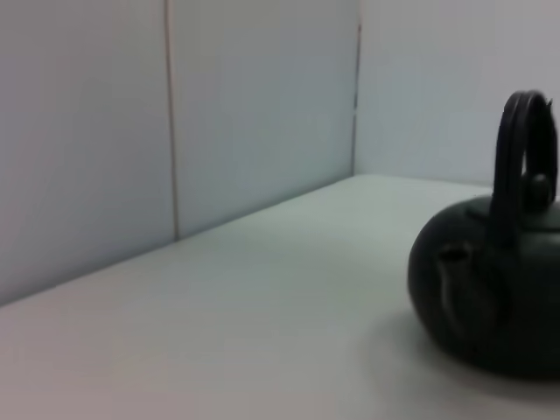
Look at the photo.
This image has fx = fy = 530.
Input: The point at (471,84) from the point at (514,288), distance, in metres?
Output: 0.559 meters
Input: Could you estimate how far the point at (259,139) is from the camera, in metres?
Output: 0.655 meters
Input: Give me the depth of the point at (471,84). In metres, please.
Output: 0.765 meters
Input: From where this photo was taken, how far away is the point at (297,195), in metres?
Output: 0.751 meters
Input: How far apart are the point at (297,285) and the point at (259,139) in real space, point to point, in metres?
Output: 0.265 meters
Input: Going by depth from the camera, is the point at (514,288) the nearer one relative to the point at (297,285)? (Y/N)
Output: Y
